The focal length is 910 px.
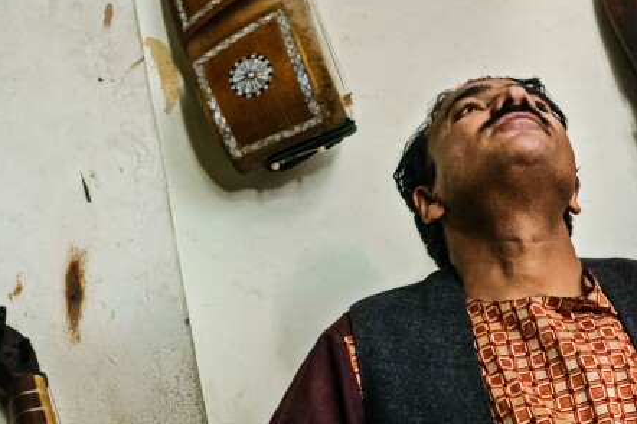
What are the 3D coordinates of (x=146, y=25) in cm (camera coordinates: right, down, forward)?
(-42, -46, 243)

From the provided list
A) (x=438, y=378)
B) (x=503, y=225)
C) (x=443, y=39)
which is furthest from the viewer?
(x=443, y=39)

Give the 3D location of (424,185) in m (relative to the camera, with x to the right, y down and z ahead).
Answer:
(0.22, -0.05, 1.87)

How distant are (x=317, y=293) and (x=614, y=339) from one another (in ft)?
3.11

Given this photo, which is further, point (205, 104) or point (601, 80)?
point (601, 80)

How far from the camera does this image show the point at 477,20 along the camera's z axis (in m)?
2.69

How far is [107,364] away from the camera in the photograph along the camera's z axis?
178 cm

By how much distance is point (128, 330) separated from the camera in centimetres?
182

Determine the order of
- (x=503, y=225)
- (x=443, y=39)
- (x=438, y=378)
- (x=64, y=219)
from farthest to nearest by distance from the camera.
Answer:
1. (x=443, y=39)
2. (x=64, y=219)
3. (x=503, y=225)
4. (x=438, y=378)

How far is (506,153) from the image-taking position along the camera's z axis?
1.58 m

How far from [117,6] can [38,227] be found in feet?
1.97

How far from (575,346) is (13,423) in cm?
98

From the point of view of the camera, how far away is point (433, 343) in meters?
1.39

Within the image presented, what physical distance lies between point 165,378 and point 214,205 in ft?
1.96

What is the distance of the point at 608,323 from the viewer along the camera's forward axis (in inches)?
56.7

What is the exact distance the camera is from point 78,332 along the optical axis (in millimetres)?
1796

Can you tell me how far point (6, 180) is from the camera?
75.8 inches

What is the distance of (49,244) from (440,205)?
0.77 meters

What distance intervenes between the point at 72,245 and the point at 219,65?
59 cm

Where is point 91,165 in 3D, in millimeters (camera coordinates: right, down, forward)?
(-466, -90, 1985)

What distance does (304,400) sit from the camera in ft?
4.46

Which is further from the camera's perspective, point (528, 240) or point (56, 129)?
point (56, 129)

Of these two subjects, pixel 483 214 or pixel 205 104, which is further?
pixel 205 104
